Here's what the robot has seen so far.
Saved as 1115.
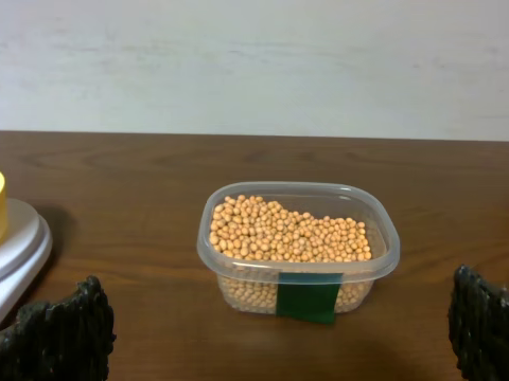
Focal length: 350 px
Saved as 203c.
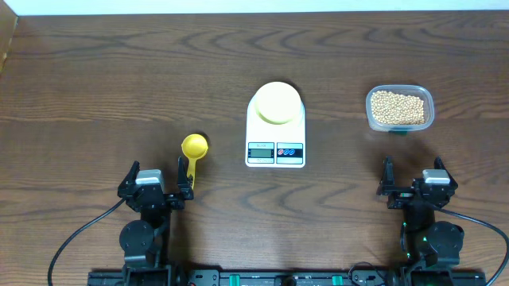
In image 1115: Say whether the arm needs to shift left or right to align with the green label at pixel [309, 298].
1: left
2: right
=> 2
